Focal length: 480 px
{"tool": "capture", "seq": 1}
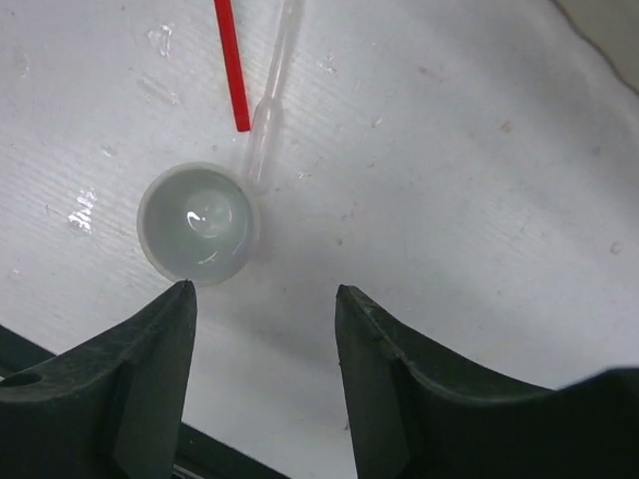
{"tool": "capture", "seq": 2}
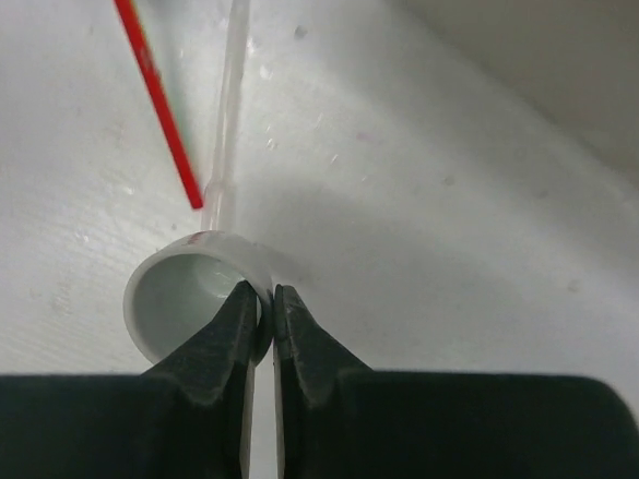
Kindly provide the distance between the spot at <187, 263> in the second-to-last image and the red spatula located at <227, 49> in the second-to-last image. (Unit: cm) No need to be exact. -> approximately 9 centimetres
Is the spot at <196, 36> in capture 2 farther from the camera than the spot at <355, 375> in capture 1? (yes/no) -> yes
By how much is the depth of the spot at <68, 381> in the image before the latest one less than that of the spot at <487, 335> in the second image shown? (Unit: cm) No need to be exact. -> 17 centimetres
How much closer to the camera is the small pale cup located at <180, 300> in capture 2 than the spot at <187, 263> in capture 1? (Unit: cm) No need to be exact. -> 4 centimetres
